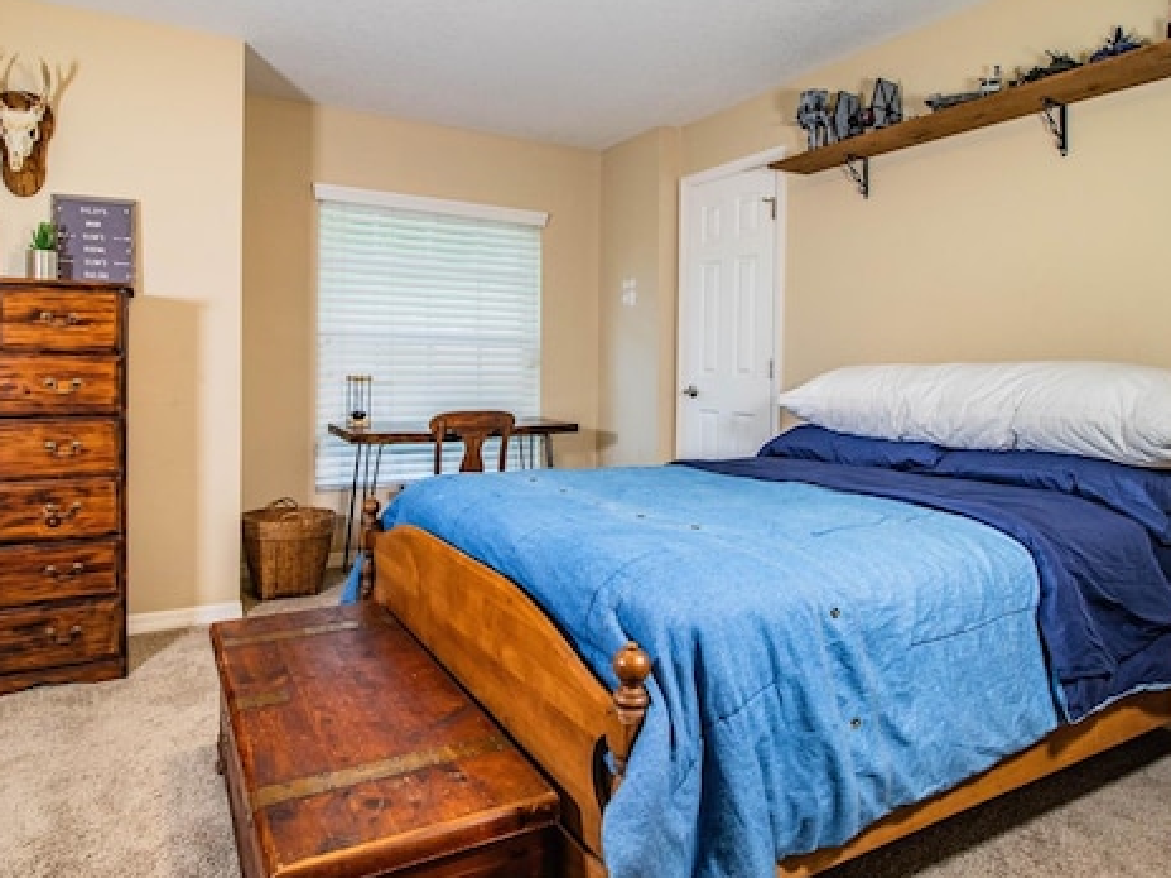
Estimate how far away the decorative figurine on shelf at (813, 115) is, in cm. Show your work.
Edges: (813, 88), (812, 149)
Real size ≈ 26.2 cm
Apparent size = √((813 − 812)² + (149 − 88)²) = 61 px
Focal length ≈ 770 px
Depth = focal length × real size ÷ apparent size = 770 × 26.2 ÷ 61 = 330.7 cm
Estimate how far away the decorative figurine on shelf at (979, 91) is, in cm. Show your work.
Edges: (927, 109), (1004, 72)
Real size ≈ 30.7 cm
Apparent size = √((1004 − 927)² + (109 − 72)²) = 85 px
Depth = focal length × real size ÷ apparent size = 770 × 30.7 ÷ 85 = 278.1 cm
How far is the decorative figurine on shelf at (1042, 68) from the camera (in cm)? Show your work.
Edges: (1012, 83), (1080, 62)
Real size ≈ 23.7 cm
Apparent size = √((1080 − 1012)² + (83 − 62)²) = 71 px
Depth = focal length × real size ÷ apparent size = 770 × 23.7 ÷ 71 = 257.0 cm
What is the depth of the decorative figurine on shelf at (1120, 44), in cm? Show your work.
Edges: (1087, 59), (1144, 39)
Real size ≈ 18.7 cm
Apparent size = √((1144 − 1087)² + (59 − 39)²) = 60 px
Depth = focal length × real size ÷ apparent size = 770 × 18.7 ÷ 60 = 240.0 cm
